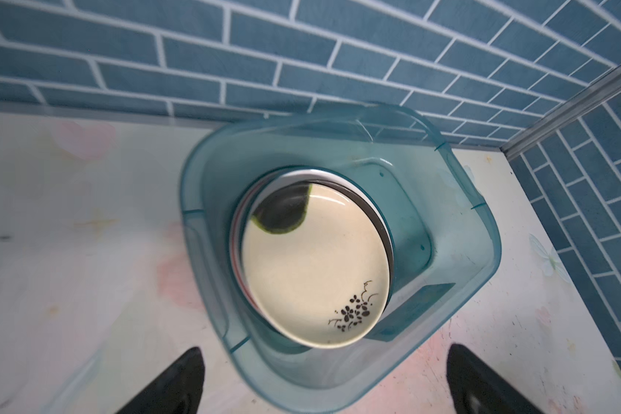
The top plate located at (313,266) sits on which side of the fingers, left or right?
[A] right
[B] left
[B]
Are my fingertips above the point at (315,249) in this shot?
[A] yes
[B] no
[B]
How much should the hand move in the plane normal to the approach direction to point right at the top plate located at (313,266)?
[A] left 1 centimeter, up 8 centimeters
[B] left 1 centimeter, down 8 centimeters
[B]
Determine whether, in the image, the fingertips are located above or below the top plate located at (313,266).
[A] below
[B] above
[A]
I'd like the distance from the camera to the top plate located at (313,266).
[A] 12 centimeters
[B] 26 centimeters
[B]
